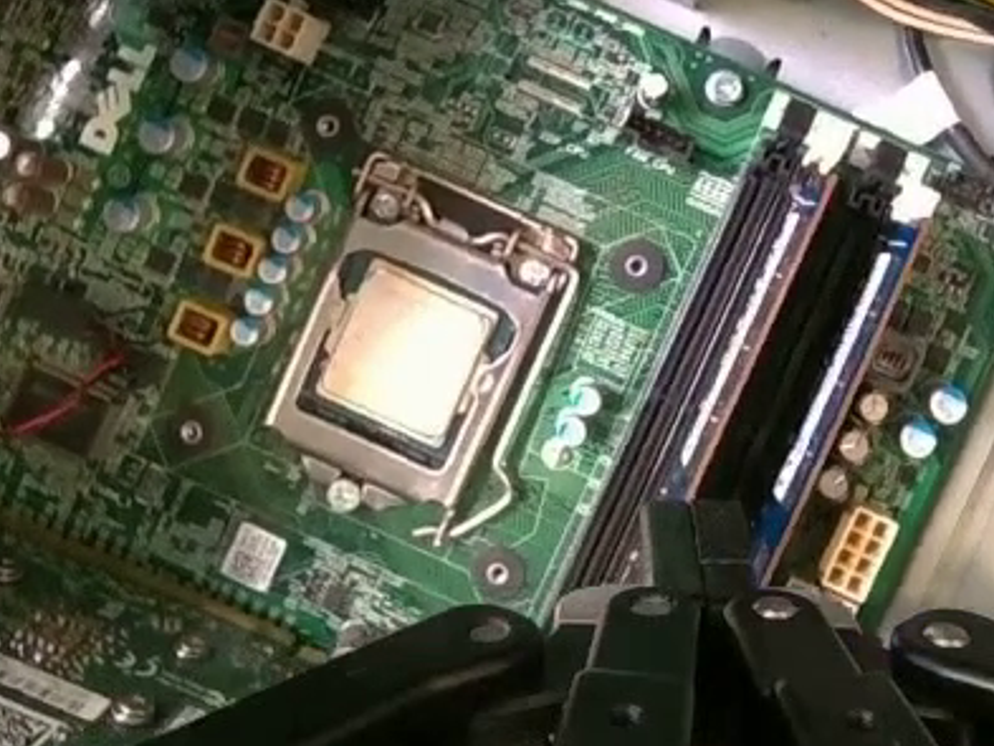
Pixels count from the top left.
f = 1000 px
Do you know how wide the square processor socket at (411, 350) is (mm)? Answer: 51 mm
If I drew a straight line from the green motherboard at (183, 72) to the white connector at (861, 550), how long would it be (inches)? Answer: 7.0 in
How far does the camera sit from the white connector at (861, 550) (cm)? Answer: 21.0 cm
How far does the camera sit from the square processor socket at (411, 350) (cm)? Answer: 21.7 cm
